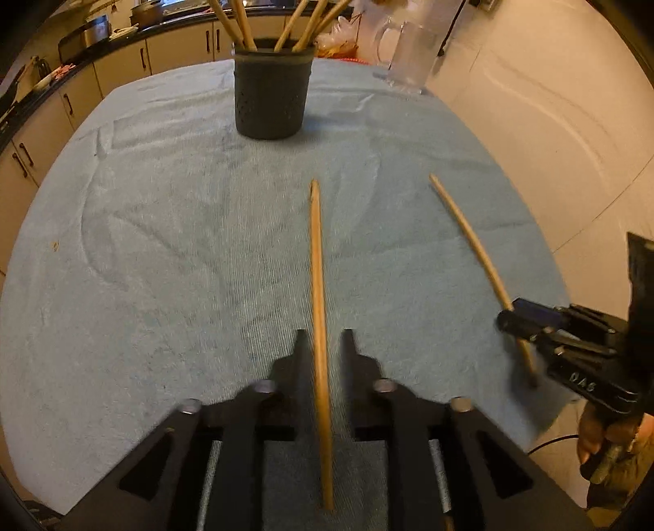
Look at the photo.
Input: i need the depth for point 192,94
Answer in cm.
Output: 26.6 centimetres
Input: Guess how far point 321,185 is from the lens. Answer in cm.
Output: 20.8 centimetres
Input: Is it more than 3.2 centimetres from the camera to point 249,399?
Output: Yep
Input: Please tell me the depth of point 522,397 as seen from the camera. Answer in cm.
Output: 14.7 centimetres
